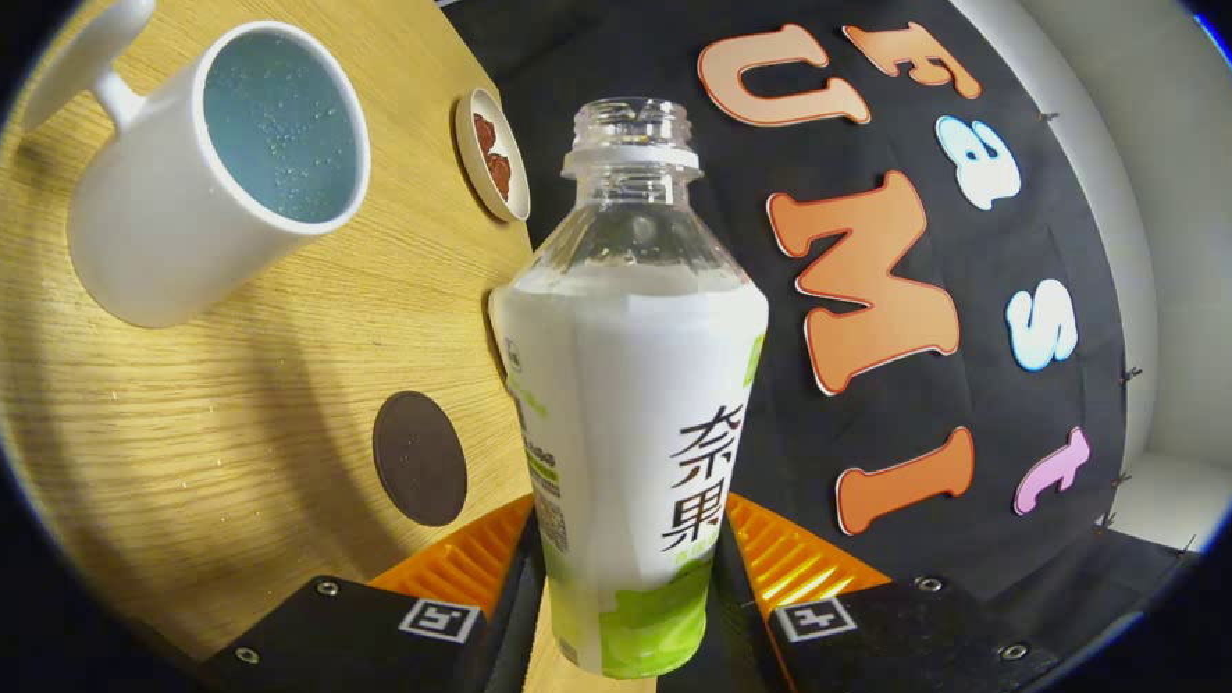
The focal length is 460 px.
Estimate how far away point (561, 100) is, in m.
0.682
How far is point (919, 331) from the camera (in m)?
0.594
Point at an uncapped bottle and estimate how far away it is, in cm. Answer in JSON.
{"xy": [631, 400], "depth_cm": 8.1}
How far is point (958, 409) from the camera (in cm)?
58.3
